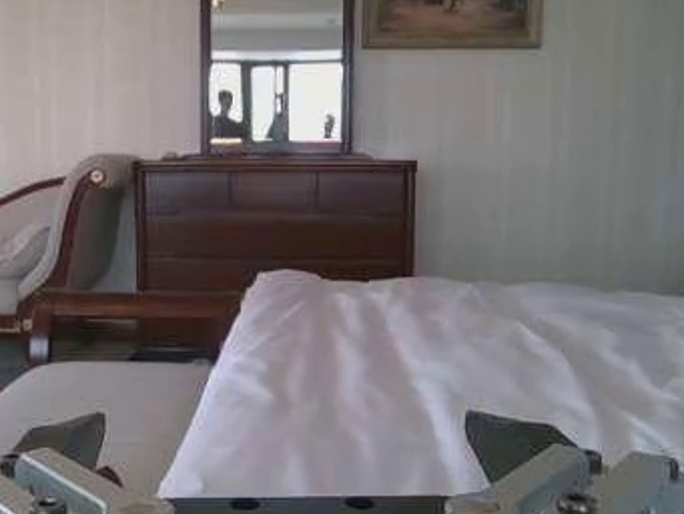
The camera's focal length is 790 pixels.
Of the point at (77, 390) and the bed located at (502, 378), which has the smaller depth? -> The bed located at (502, 378) sits closer.
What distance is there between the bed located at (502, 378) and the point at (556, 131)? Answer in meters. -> Just about 2.823 m.
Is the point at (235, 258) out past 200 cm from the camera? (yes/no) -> yes
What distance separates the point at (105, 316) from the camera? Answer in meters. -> Estimated at 1.717 m.
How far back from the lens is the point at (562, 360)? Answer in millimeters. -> Roughly 1097 mm.
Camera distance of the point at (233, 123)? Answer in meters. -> Roughly 3.487 m.
